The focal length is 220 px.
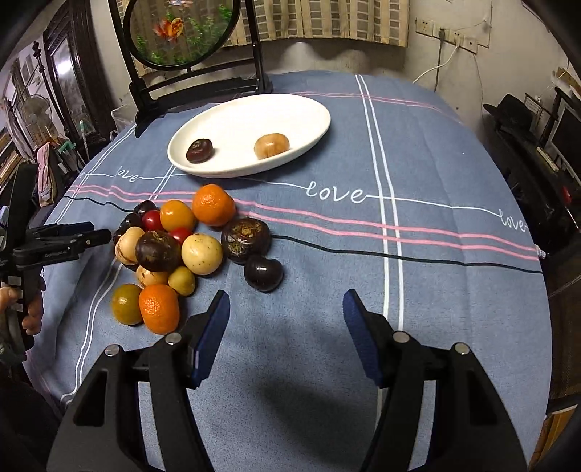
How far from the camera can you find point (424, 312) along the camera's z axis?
0.489ft

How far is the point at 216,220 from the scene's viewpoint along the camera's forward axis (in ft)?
0.701

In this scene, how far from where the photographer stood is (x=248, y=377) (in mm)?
140

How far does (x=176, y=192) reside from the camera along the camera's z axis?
0.275 meters

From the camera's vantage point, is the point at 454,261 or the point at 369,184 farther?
the point at 369,184

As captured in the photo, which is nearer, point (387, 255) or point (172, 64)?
point (387, 255)

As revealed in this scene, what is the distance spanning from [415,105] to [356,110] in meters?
0.145

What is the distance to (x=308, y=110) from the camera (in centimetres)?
32.7

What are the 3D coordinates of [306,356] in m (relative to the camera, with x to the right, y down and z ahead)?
(0.013, 0.087, 0.147)

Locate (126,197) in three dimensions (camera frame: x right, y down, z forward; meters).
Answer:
(-0.263, -0.064, 0.289)

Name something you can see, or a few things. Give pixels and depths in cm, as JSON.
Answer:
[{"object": "white plate", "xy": [309, 120], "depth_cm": 31.7}, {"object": "dark fruit", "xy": [199, 150], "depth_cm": 28.5}, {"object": "tan fruit", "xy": [271, 145], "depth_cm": 25.1}]

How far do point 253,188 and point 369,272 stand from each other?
0.528ft

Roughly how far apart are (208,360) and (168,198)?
257 millimetres

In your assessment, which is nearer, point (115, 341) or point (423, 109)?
point (115, 341)

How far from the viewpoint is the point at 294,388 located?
0.435ft

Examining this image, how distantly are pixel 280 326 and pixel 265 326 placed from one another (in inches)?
0.48

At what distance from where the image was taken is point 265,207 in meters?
0.238

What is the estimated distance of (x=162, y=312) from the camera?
149 millimetres
